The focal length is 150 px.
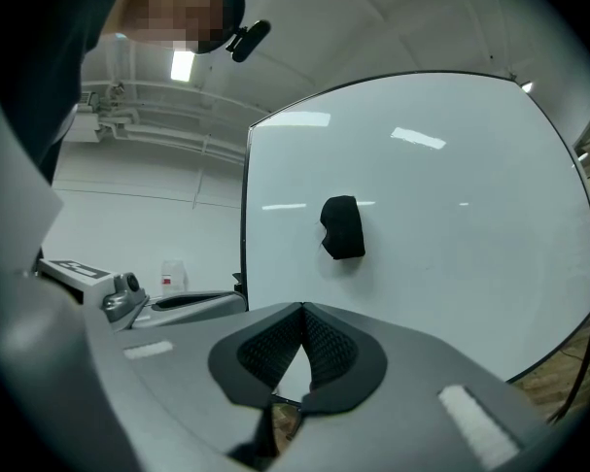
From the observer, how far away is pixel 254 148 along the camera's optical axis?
46.2cm

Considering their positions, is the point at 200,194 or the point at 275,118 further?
the point at 200,194

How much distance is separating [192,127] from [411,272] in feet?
10.083

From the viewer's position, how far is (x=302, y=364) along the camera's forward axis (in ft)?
0.921

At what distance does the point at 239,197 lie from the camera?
2.415m

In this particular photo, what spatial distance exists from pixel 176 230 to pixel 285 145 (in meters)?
2.099

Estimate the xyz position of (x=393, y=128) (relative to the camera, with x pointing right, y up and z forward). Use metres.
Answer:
(0.231, 0.255, 0.257)

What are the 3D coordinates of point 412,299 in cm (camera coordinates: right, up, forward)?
(20.3, -11.3, 20.2)

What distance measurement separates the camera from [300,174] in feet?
1.152

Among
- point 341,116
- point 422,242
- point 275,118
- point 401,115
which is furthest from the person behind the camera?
point 275,118

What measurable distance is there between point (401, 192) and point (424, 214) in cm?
5.9

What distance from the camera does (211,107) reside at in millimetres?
1614

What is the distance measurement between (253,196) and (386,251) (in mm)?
367

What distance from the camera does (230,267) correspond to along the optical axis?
2.117 metres

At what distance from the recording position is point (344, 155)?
30.5 centimetres

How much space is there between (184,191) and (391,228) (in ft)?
8.342

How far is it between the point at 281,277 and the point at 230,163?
2.757m

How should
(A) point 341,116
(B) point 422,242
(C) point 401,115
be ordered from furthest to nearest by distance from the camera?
(A) point 341,116 > (C) point 401,115 > (B) point 422,242

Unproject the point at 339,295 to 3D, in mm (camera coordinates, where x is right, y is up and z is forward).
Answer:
(85, -116, 265)

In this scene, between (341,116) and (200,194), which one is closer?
(341,116)

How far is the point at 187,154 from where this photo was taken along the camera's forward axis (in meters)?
1.933

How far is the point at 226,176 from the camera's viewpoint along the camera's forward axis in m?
2.330

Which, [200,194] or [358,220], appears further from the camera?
[200,194]
